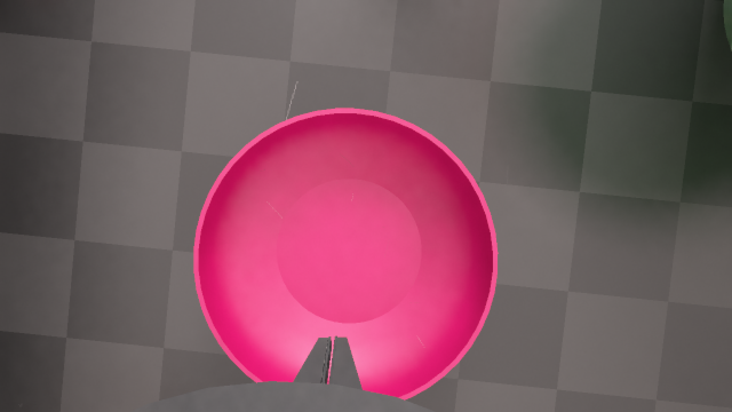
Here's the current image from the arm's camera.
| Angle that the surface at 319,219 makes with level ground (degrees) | 0° |
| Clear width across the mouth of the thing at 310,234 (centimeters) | 12.6cm |
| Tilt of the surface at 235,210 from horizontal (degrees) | 49° |
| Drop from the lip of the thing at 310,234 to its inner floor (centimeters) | 3.0cm |
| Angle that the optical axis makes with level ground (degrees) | 89° |
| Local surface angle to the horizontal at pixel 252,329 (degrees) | 49° |
